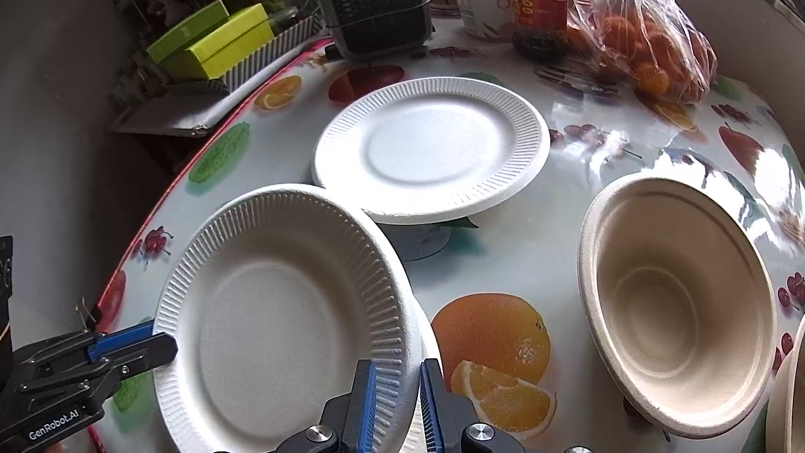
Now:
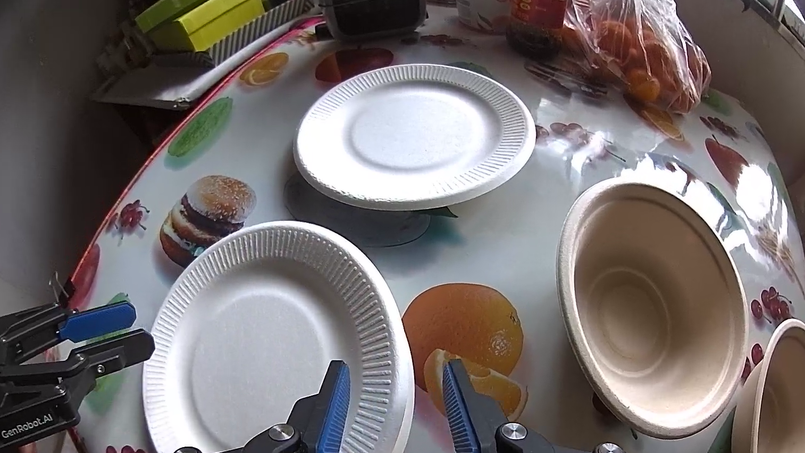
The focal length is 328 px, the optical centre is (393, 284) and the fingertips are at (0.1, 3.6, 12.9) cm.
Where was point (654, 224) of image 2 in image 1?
[674, 219]
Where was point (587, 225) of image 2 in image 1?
[606, 225]
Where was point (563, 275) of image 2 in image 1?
[585, 277]
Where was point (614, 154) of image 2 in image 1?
[631, 152]
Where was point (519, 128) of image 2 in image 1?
[532, 133]
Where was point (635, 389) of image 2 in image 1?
[665, 390]
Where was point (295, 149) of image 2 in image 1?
[313, 170]
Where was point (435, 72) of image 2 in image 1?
[446, 84]
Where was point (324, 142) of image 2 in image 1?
[341, 161]
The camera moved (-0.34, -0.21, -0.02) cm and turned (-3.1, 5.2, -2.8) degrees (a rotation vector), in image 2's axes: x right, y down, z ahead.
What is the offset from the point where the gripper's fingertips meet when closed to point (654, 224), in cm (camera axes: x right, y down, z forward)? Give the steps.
Same point in image 1: (674, 219)
Lens distortion: too large to triangulate
Depth by eye ~ 14.1 cm
Right of the camera ~ 15.0 cm
Down from the camera ~ -3.4 cm
Offset = (right, down, depth) - fingertips = (15.0, -3.4, 14.1) - (0.1, 3.6, 12.9) = (14.9, -7.0, 1.2) cm
Is that point where the fingertips would close? no
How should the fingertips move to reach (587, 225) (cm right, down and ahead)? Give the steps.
Same point in image 1: (606, 225)
Lens distortion: too large to triangulate
Depth by eye ~ 13.6 cm
Right of the camera ~ 9.3 cm
Down from the camera ~ -2.8 cm
Offset = (right, down, depth) - fingertips = (9.3, -2.8, 13.6) - (0.1, 3.6, 12.9) = (9.2, -6.4, 0.7) cm
Is that point where the fingertips would close? no
